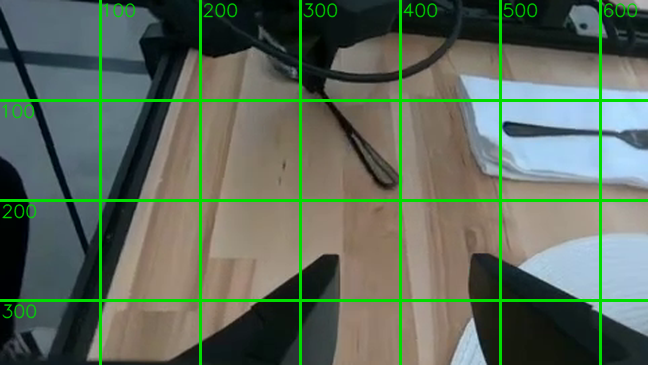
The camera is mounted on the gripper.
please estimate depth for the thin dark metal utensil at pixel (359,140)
35.8 centimetres.
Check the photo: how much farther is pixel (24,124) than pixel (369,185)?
108.8 centimetres.
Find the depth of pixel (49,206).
124.6 centimetres.
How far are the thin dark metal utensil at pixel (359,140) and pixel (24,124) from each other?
142.4 centimetres.
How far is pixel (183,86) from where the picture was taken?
38.4 centimetres.
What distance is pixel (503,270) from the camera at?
9.0 centimetres.
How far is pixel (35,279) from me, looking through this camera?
112.4 centimetres.
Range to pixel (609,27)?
45.8 centimetres.
